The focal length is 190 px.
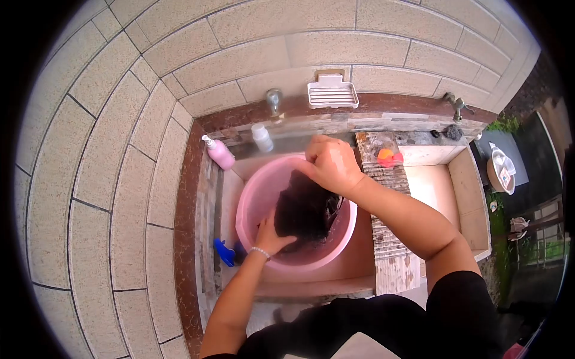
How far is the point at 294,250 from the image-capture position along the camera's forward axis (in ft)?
1.971

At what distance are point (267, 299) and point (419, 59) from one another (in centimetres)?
83.2

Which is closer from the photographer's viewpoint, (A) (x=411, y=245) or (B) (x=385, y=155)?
(A) (x=411, y=245)

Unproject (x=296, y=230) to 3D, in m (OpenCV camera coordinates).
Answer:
(-0.001, 0.133, 0.594)

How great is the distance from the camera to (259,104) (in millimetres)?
510

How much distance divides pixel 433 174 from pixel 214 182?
1.153 meters

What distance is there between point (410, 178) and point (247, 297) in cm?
105.9

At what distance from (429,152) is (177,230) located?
98.4 cm

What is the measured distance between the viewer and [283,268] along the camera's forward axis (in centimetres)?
62.6

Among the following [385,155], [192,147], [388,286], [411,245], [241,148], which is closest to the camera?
[411,245]

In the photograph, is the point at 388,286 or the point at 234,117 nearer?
the point at 388,286

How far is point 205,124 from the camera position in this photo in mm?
558

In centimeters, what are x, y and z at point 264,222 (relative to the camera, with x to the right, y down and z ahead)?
(-9.4, 9.5, 52.3)

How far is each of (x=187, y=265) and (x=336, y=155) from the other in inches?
18.90

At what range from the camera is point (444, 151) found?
2.100 feet

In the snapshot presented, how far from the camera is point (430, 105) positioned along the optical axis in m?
0.474

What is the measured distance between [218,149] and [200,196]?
0.169 meters

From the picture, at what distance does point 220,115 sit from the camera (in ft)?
1.746

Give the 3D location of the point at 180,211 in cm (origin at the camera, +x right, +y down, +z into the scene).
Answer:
(-32.6, 6.0, 44.1)

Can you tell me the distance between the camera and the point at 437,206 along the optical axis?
0.989 m

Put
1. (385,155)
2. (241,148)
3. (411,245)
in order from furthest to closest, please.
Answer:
(241,148) > (385,155) > (411,245)

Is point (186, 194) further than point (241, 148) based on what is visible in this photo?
No

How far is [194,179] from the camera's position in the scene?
1.708ft
